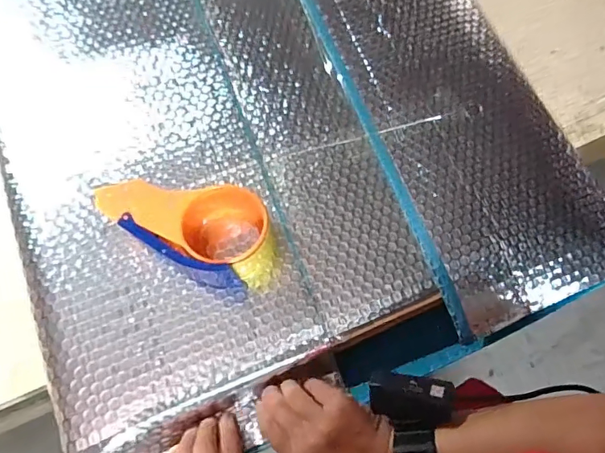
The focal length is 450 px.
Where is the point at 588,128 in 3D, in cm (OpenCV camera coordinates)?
(38.6, -13.2, 56.1)

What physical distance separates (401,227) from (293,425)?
0.22 metres

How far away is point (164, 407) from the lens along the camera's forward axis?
16.88 inches

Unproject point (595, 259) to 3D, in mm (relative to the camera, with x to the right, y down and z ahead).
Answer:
(310, 35, 434)

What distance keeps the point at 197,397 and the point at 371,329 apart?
17.5cm

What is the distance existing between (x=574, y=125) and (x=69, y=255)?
623 millimetres

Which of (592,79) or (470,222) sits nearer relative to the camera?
(470,222)

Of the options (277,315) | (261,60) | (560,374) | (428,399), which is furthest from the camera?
(560,374)

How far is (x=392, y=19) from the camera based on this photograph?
565 millimetres

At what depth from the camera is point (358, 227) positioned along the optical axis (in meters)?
0.48

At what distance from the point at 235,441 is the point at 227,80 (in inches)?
15.46

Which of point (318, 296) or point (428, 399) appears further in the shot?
point (318, 296)

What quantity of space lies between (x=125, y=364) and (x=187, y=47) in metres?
0.37

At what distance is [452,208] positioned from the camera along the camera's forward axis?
465mm

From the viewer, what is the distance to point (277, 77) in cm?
55.5

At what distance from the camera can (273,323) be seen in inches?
17.61

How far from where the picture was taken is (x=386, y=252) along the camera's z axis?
0.46 meters

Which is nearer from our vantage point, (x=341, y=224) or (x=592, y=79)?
(x=341, y=224)

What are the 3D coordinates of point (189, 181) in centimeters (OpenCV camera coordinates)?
(-11.7, -4.7, 50.9)

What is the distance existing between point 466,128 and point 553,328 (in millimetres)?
1012

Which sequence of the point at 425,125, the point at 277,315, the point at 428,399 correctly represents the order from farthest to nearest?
the point at 425,125
the point at 277,315
the point at 428,399

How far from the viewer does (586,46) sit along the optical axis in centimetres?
59.4

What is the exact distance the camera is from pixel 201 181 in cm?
50.8
